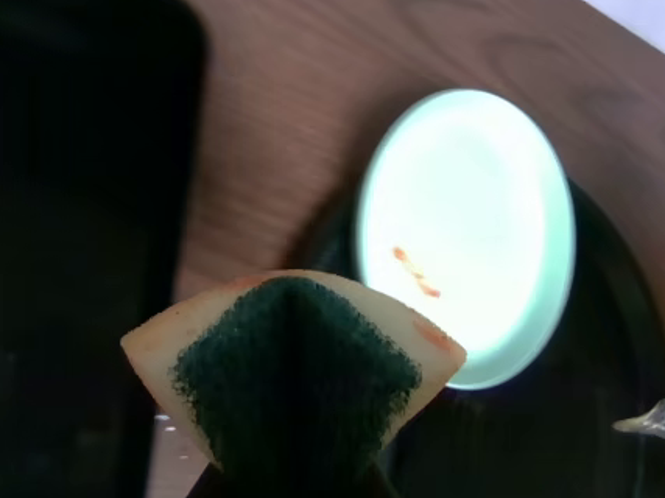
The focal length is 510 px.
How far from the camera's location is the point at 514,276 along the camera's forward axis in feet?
1.227

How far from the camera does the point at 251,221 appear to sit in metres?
0.292

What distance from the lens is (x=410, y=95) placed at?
0.370 meters

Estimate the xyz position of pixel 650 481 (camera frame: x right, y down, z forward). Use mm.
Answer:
(259, 191, 431)

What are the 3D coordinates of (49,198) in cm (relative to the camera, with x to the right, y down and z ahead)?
(-13.9, -2.5, 23.6)

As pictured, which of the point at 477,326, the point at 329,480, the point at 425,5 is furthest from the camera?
the point at 425,5

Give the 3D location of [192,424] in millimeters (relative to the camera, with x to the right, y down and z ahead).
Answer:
(-19, 24, 68)

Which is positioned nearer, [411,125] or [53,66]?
[53,66]

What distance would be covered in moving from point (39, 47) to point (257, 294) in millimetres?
244

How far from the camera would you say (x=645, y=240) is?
49.2cm

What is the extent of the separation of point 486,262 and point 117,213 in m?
0.245

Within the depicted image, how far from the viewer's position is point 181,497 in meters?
0.246

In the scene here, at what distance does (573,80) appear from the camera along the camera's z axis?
0.474 m

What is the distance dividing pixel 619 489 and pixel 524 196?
245 mm

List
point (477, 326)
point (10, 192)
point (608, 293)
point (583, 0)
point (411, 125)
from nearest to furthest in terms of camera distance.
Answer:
point (10, 192) < point (411, 125) < point (477, 326) < point (608, 293) < point (583, 0)

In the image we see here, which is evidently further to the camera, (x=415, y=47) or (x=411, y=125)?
(x=415, y=47)

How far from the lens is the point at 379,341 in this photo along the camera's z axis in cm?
7.5

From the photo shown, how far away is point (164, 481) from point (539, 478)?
26.7 cm

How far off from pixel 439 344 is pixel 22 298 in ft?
0.704

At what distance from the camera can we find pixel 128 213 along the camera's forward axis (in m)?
0.254

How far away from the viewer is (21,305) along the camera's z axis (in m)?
0.223

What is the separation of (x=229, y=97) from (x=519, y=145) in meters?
0.204
